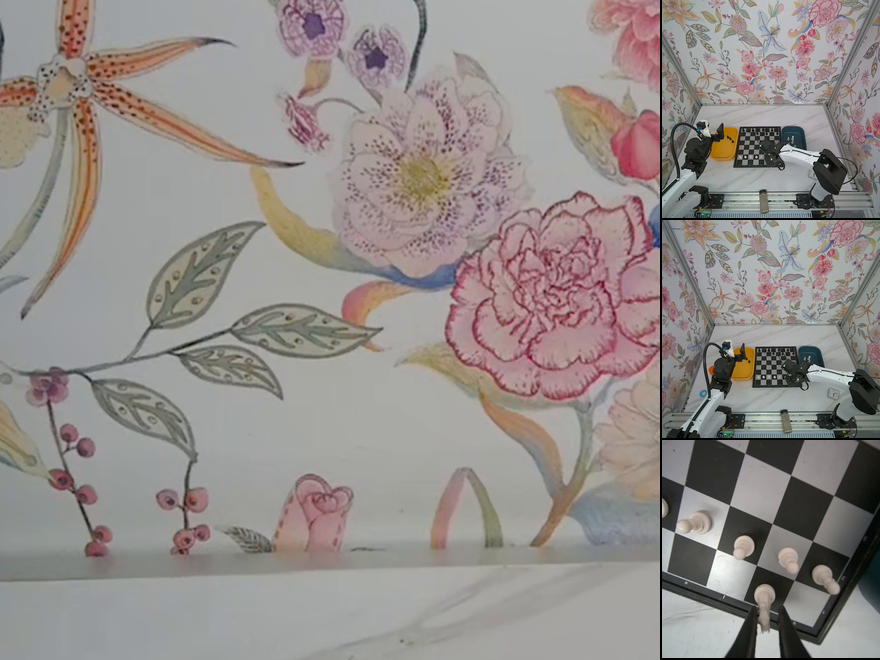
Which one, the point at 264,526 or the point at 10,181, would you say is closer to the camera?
the point at 10,181

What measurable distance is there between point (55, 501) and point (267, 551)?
140mm

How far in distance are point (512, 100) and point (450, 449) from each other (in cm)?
21.9

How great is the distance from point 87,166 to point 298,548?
266 mm

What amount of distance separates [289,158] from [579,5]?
18.8cm

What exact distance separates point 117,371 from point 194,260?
8.5 centimetres

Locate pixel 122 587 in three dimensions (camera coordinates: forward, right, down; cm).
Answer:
(56.8, -12.0, 14.8)

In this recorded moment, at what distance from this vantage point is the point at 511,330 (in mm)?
560

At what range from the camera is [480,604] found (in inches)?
20.61

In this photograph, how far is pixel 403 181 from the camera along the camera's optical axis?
1.753 feet

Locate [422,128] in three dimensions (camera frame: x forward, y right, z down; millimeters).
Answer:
(522, 59, -111)

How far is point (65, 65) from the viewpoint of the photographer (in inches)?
20.65

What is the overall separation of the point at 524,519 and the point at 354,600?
0.141 meters

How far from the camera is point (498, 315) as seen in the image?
55.7 centimetres

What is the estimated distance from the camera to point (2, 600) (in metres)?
0.564

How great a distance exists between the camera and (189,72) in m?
0.521

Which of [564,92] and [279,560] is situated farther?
[279,560]

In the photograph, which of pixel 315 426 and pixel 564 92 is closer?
pixel 564 92

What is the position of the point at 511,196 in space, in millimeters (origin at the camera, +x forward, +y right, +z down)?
(532, 115, -77)

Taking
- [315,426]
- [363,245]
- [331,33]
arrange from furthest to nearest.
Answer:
[315,426] > [363,245] > [331,33]

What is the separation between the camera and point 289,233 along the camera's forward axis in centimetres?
54.9

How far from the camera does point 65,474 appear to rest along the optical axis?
0.612m

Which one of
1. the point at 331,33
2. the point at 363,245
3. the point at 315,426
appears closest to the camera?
the point at 331,33
